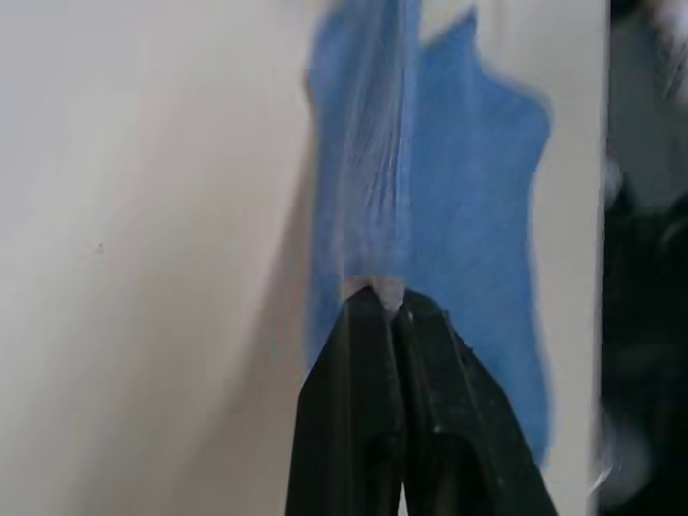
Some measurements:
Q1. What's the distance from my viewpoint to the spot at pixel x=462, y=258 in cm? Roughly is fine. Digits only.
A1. 17

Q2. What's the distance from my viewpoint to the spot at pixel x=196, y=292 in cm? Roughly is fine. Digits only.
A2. 15

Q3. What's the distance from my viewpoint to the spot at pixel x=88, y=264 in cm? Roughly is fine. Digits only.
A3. 14

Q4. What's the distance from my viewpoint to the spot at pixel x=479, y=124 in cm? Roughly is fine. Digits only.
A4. 21

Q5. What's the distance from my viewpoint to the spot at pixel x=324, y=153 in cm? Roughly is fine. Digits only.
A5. 17

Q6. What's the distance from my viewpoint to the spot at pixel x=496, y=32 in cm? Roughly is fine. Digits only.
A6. 25

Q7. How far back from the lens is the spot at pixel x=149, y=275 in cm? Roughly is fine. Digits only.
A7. 14

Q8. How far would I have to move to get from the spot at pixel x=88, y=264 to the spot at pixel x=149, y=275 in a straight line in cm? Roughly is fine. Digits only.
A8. 2

